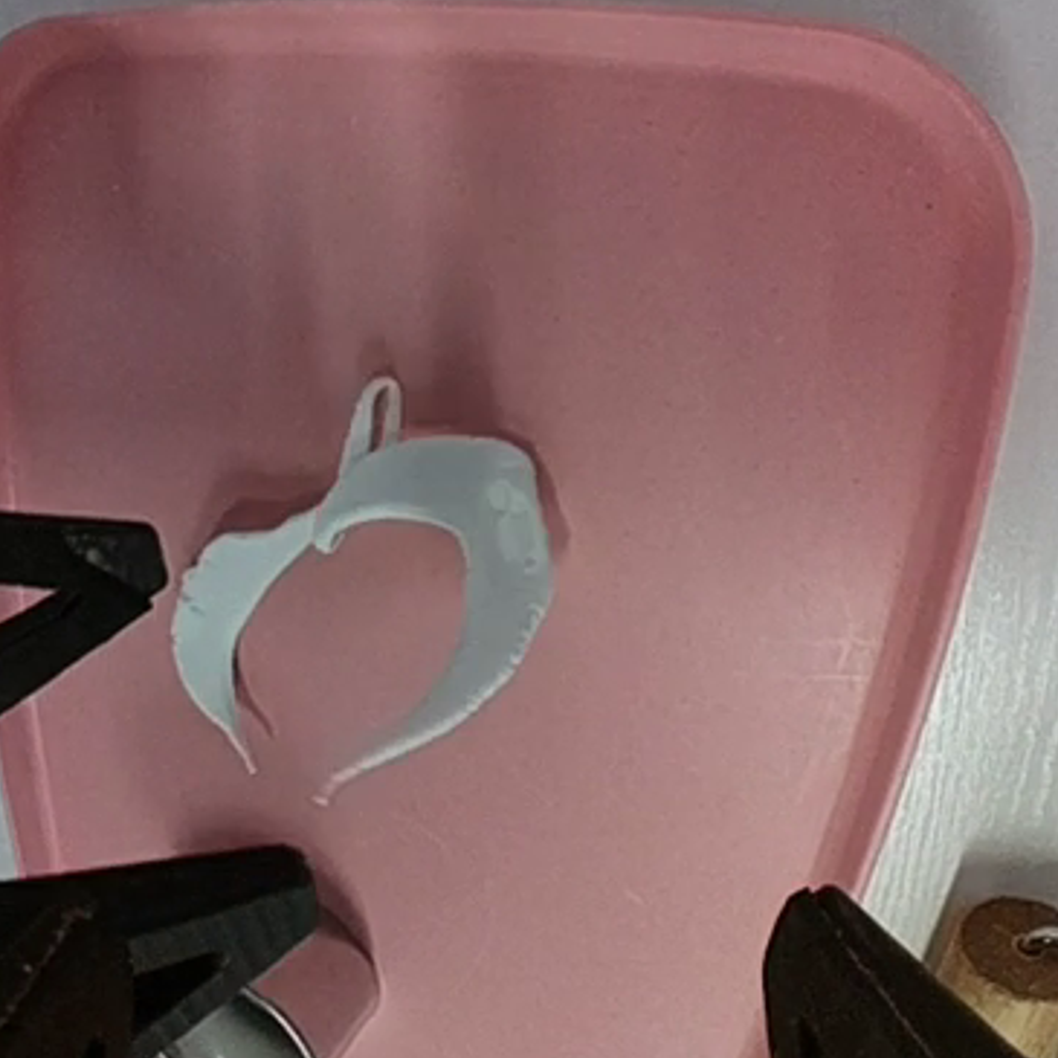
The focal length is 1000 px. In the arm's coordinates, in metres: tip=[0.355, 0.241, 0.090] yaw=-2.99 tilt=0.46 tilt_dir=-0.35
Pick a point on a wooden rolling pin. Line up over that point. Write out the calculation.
Wooden rolling pin: at (1030, 992)
Going straight down, the gripper lands at: (671, 615)
Error right in the picture: about 0.077 m
Error up in the picture: about -0.056 m
Picture right, in the arm's axes = (cos(yaw), sin(yaw)) = (cos(-2.99), sin(-2.99)) = (-0.989, -0.151)
Picture up, in the arm's axes = (-sin(yaw), cos(yaw)) = (0.151, -0.989)
Move = error right * picture right + error up * picture up = 0.077 * (-0.989, -0.151) + (-0.056) * (0.151, -0.989) = (-0.085, 0.044) m
Goal = tip + move = (0.355, 0.241) + (-0.085, 0.044) = (0.270, 0.285) m
Distance to move = sqrt((-0.085)^2 + 0.044^2) = 0.096 m
Lined up before moving (within 0.02 m)? 0.096 >= 0.02, so no
